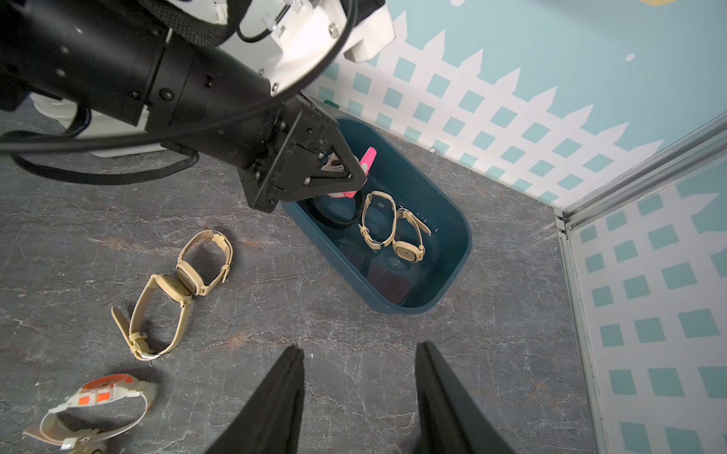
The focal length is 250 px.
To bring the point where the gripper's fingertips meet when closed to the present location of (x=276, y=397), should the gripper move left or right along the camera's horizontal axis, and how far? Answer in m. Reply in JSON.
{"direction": "left", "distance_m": 0.023}

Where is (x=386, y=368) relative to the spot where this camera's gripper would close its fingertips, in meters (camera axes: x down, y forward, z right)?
(0.103, 0.186, 0.031)

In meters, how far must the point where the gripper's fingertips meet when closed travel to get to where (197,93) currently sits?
0.146

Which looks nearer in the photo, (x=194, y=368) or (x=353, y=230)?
(x=194, y=368)

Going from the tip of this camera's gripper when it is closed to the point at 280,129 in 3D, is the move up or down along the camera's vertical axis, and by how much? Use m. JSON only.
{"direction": "up", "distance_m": 0.104}

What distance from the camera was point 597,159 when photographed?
444 millimetres

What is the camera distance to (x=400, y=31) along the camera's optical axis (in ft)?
1.270

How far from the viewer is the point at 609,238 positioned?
45.5 cm

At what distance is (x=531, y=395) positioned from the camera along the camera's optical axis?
0.310m

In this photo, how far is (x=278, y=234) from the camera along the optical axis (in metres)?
0.320

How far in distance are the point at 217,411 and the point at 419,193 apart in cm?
31.7

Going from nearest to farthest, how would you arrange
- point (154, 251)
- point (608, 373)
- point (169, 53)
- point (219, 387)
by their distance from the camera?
point (169, 53)
point (219, 387)
point (154, 251)
point (608, 373)

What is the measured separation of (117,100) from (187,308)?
7.41 inches

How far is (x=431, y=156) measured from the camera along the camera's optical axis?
1.530 ft

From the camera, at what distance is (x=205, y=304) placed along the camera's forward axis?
0.869 ft

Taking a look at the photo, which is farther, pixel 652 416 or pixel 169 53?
pixel 652 416

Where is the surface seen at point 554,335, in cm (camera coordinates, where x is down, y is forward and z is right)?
(15.1, 35.7, 27.7)

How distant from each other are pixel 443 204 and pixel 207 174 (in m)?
0.313

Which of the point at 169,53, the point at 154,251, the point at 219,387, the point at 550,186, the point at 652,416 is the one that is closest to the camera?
the point at 169,53

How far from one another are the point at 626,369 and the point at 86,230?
27.68 inches

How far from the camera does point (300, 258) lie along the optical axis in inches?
12.32

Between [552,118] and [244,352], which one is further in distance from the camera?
[552,118]

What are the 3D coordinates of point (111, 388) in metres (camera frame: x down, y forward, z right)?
(0.121, 0.196, -0.191)

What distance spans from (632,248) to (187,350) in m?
0.638

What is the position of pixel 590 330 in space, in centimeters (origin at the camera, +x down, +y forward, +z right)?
(17.3, 42.9, 39.3)

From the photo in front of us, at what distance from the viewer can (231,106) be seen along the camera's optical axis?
143 millimetres

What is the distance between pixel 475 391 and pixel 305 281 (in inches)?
9.06
